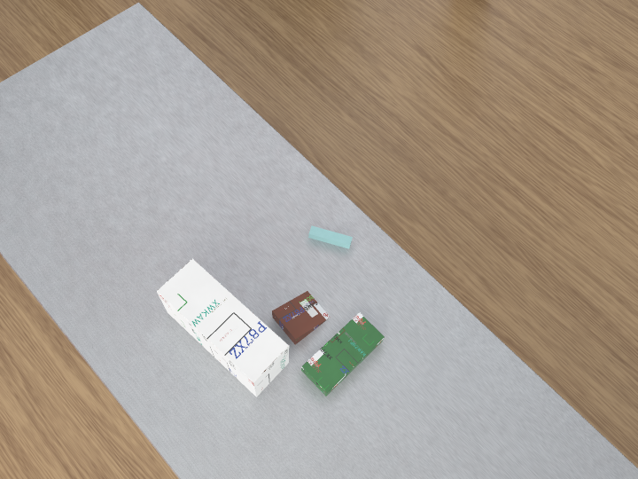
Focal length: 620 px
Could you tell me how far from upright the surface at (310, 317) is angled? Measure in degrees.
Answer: 66 deg
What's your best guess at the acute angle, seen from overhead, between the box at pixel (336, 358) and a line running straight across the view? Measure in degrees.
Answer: 44 deg
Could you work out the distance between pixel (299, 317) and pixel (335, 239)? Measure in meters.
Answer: 0.158 m
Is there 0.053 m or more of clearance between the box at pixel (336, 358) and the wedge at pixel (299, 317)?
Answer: nope
